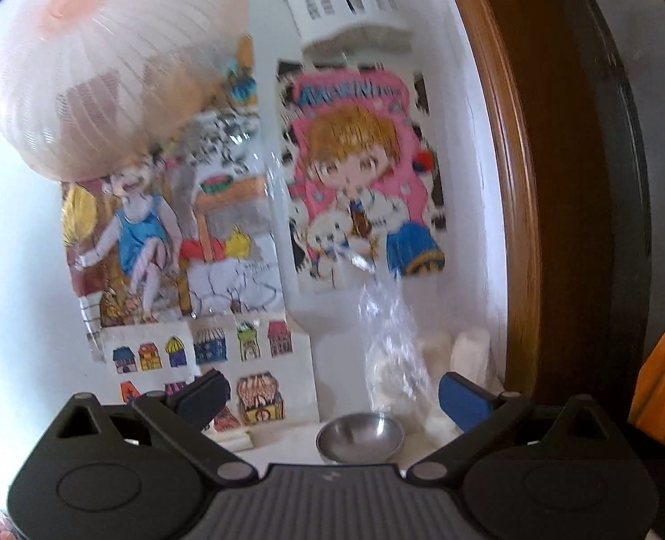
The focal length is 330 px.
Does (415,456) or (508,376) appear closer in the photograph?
(415,456)

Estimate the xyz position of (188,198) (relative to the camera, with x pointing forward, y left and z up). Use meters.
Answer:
(0.477, 0.223, 0.115)

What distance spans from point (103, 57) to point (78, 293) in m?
0.445

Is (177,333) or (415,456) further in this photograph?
(177,333)

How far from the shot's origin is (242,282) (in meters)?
0.504

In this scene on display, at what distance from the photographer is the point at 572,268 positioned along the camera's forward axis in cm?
43.3

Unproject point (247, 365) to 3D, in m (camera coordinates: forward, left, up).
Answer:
(0.518, 0.140, -0.156)

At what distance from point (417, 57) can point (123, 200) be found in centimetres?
56.7

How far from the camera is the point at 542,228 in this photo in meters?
0.416

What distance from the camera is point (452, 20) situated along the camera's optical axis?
49.5 cm

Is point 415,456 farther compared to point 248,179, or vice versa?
point 248,179

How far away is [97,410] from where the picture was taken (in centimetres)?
6.4

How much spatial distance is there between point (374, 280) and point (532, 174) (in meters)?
0.291

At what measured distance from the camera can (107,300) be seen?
0.470m

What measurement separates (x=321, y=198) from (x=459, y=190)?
0.785 ft

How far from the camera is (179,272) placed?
48.7 centimetres

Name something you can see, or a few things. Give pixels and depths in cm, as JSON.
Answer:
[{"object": "white cloth-covered table", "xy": [283, 450], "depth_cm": 46.5}, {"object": "small round stainless steel bowl", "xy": [359, 437], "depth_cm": 44.1}]

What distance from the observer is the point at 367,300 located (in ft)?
1.660
